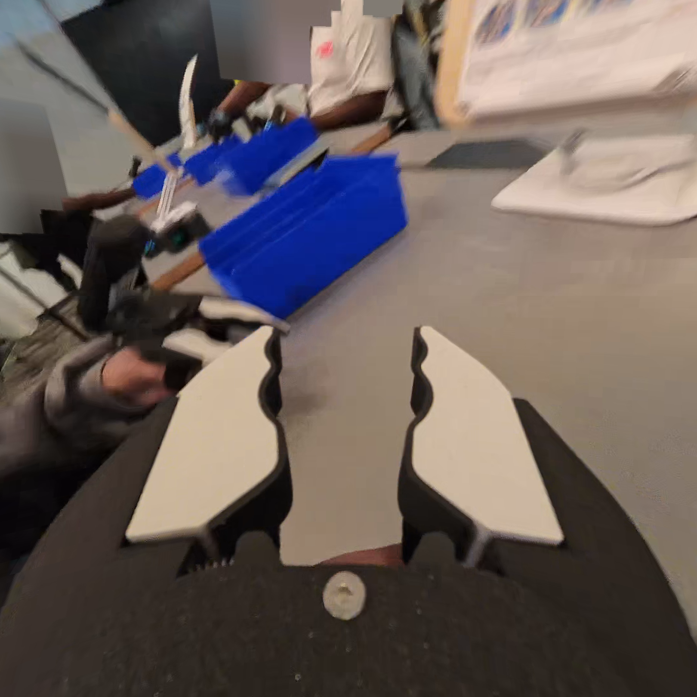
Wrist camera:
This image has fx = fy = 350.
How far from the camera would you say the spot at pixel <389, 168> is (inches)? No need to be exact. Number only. 19
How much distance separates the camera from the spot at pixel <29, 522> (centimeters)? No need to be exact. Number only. 37
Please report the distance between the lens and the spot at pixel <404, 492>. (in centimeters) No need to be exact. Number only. 7
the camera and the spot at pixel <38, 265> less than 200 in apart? Yes.
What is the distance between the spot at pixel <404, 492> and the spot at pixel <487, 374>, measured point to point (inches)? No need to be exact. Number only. 2
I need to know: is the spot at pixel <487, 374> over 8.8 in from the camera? No.
